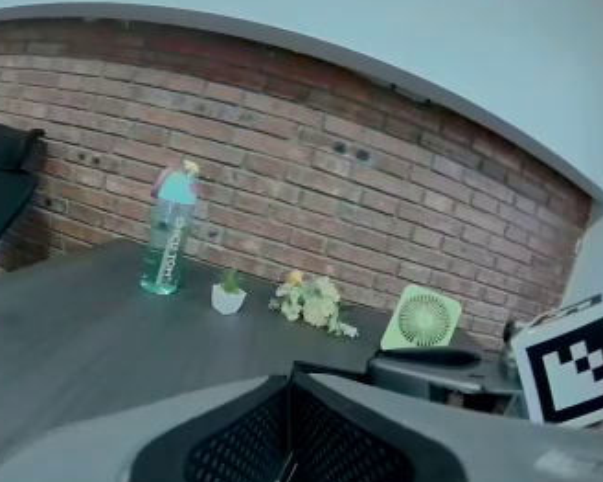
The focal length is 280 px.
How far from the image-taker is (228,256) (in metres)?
0.84

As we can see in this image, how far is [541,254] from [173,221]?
50.56 inches

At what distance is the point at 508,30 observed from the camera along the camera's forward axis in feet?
2.09

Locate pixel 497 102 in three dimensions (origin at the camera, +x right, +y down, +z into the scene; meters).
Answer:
(0.582, -0.411, 0.676)

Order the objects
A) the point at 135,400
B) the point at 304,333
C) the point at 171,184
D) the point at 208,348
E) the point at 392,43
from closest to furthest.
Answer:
the point at 135,400, the point at 208,348, the point at 171,184, the point at 304,333, the point at 392,43

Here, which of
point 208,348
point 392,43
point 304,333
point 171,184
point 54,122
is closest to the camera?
point 208,348

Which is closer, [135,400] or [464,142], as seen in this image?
[135,400]

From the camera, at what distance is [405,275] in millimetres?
885

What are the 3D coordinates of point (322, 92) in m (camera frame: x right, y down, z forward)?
(0.065, -0.450, 0.781)

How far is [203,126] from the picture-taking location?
2.548 feet

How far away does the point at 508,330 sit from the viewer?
19.3 cm

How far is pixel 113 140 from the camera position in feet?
2.50

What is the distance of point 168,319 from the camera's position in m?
0.46

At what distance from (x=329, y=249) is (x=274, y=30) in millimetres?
648

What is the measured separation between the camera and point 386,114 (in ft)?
2.63

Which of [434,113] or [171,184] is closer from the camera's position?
[171,184]

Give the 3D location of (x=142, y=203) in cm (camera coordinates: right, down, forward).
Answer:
(-50.1, -11.9, 79.8)

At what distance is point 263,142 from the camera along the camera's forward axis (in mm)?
796

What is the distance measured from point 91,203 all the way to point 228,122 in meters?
0.53

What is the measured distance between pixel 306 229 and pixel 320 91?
426 mm

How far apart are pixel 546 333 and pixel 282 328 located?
1.638 ft

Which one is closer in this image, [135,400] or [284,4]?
[135,400]

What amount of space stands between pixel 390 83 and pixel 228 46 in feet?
1.68
